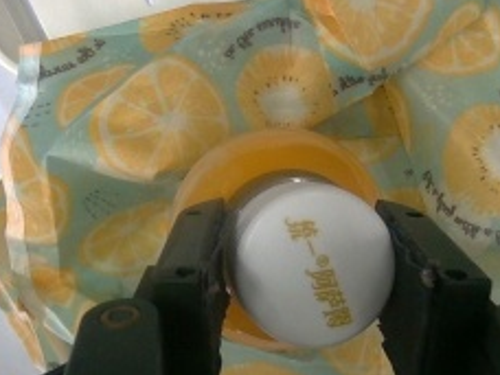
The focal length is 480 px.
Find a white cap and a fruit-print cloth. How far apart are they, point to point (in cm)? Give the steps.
White cap: pixel (312, 257), depth ≈ 9.1 cm
Fruit-print cloth: pixel (476, 69), depth ≈ 20.2 cm
Offset across the image ≈ 11.0 cm
Depth offset = 20.2 - 9.1 = 11.1 cm
Total distance = √(offset across the image² + depth offset²) = √(11.0² + 11.1²) = 15.6 cm
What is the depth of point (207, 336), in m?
0.08
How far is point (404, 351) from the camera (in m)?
0.09
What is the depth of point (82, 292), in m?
0.22
